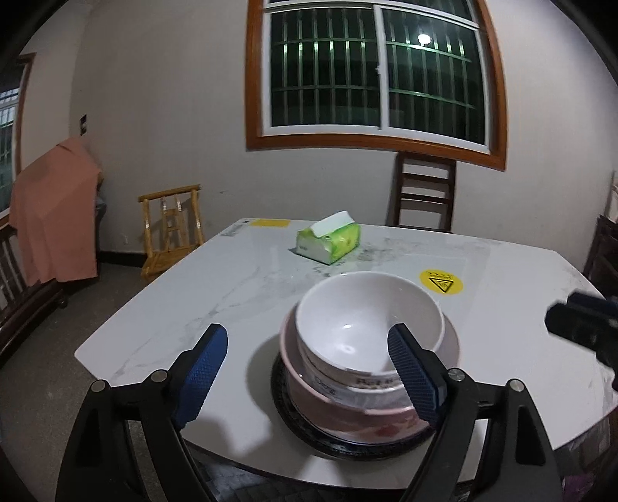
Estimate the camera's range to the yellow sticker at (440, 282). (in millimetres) Around 431 millimetres.
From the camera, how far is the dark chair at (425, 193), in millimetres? Somewhere near 1147 millimetres.
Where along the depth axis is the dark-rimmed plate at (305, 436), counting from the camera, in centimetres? Its depth is about 16.5 centimetres.
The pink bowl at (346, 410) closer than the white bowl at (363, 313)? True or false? true
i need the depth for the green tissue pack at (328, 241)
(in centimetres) Depth: 49.3 centimetres.
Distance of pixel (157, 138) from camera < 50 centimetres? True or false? false
